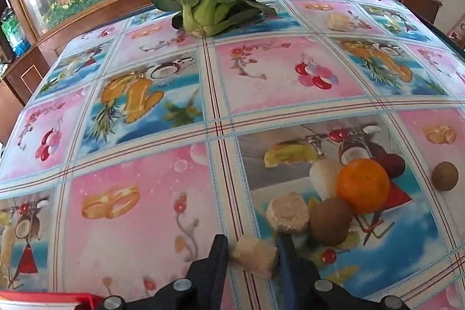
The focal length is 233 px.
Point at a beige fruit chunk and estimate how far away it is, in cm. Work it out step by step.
Pixel: (255, 257)
Edges: (249, 272), (261, 238)
Span in pixels = √((261 − 249)² + (272 − 238)²) = 36 px
Physical span ≈ 1.9 cm
Distance from the camera = focal length × physical span ÷ span in pixels = 233 × 1.9 ÷ 36 = 12.3 cm
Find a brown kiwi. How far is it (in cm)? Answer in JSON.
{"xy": [330, 221], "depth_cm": 11.3}
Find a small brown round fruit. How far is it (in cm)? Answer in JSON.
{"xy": [445, 175], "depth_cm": 12.3}
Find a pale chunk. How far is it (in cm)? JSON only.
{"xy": [337, 22], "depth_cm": 27.0}
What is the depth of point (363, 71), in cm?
20.4
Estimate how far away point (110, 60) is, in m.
0.248
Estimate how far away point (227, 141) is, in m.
0.162
